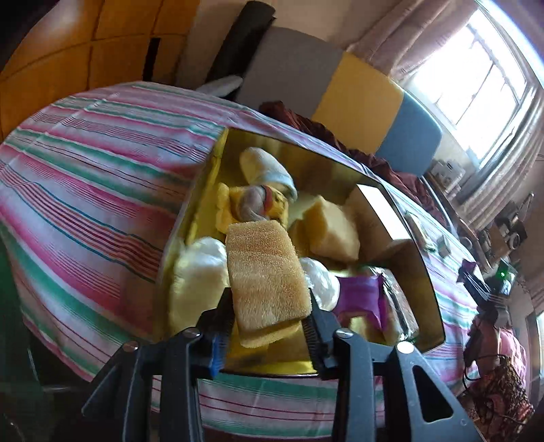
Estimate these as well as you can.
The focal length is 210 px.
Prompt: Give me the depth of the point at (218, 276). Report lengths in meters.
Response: 0.131 m.

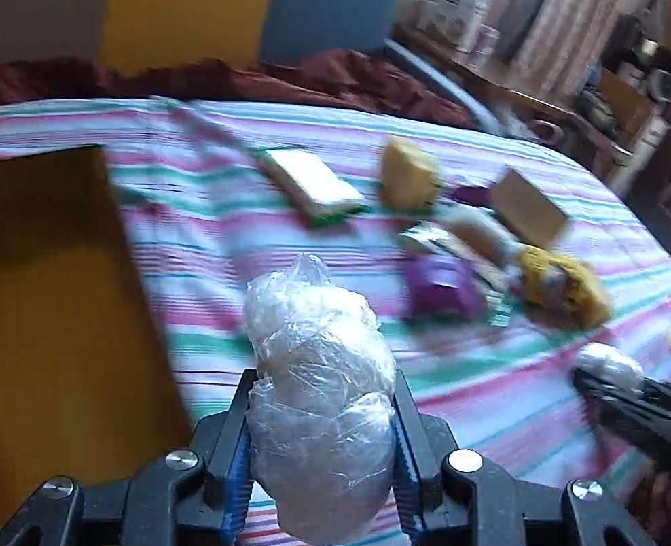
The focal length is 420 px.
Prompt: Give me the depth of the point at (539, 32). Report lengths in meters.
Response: 1.420 m.

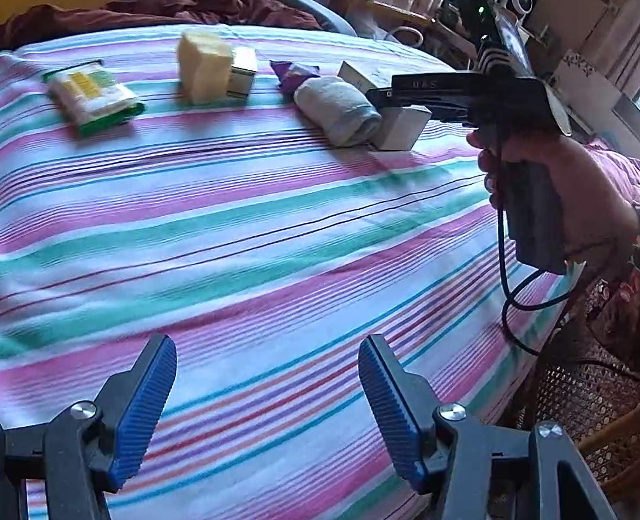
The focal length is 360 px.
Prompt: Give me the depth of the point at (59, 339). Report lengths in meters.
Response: 0.131 m.

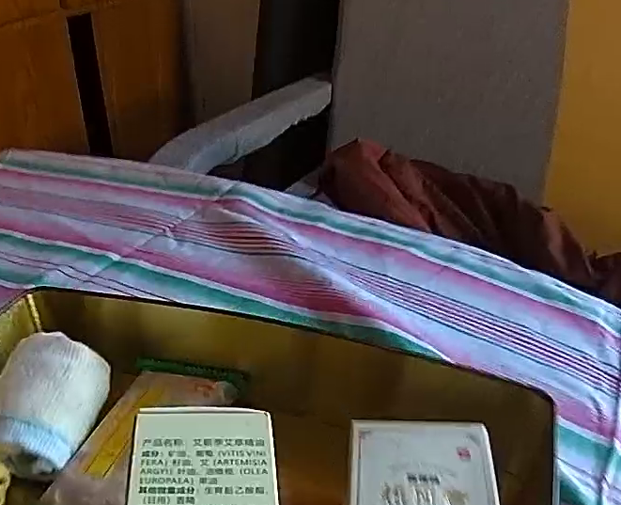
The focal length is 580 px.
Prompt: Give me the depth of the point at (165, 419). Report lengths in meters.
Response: 0.116 m.

